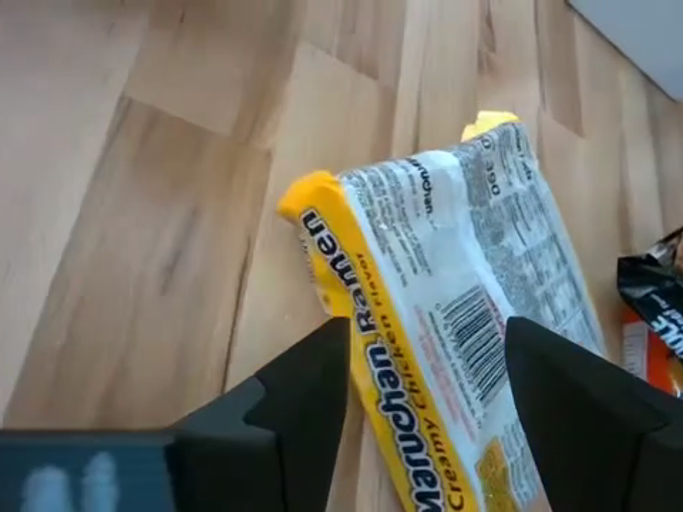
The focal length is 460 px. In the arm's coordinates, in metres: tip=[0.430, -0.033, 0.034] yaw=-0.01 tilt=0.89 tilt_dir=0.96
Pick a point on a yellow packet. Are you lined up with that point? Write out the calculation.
Yellow packet: pixel (454, 354)
Spot straight below the gripper: (410, 346)
Gap right in the image ≈ 0.015 m
Gap up in the image ≈ -0.001 m
Image right, in the arm's axes = (cos(yaw), sin(yaw)) = (cos(-0.01), sin(-0.01)) = (1.000, -0.010)
Image up, in the arm's axes = (-sin(yaw), cos(yaw)) = (0.010, 1.000)
Move = gap right × image right + gap up × image up = 0.015 × (1.000, -0.010) + (-0.001) × (0.010, 1.000) = (0.015, -0.001) m
Goal = tip + move = (0.430, -0.033) + (0.015, -0.001) = (0.445, -0.034) m
Length of the move = √(0.015² + (-0.001)²) = 0.015 m
Lined up (within 0.02 m)? 0.015 < 0.02, so yes
